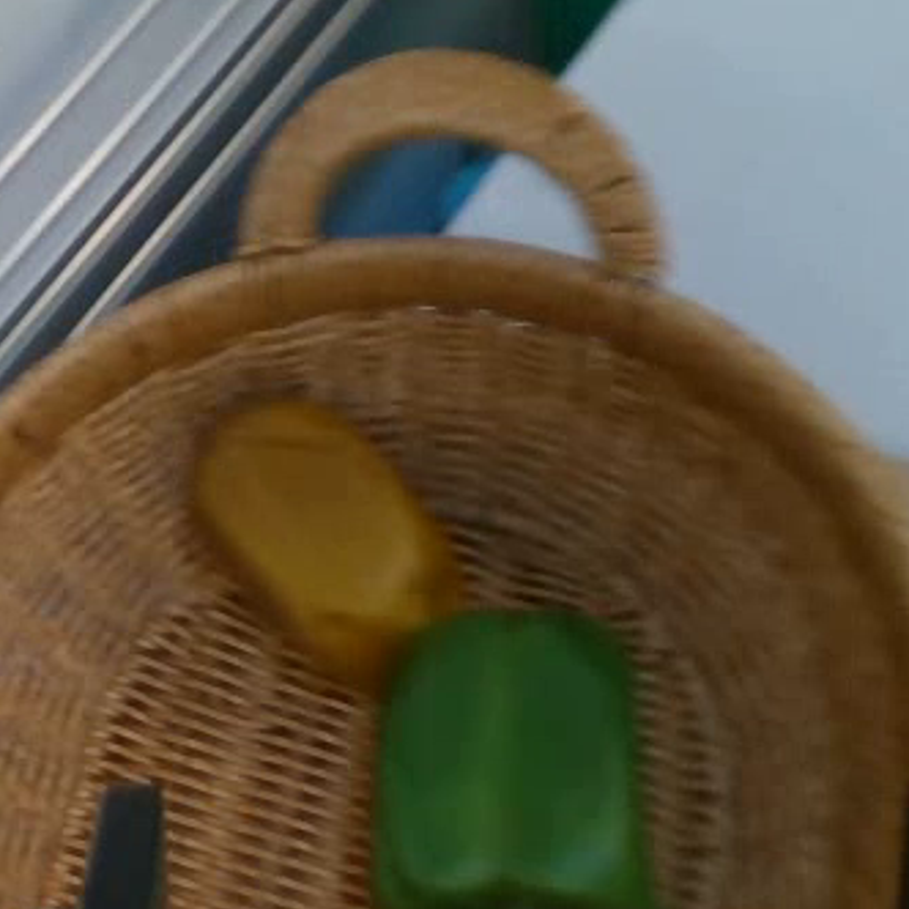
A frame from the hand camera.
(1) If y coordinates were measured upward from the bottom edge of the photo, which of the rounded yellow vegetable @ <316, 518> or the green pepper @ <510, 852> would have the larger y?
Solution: the rounded yellow vegetable
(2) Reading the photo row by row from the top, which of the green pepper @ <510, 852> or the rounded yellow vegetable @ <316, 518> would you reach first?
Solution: the rounded yellow vegetable
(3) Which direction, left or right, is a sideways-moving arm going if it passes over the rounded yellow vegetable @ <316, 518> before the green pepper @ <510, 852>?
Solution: right
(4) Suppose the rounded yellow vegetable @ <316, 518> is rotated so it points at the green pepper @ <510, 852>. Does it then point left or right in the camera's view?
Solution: right
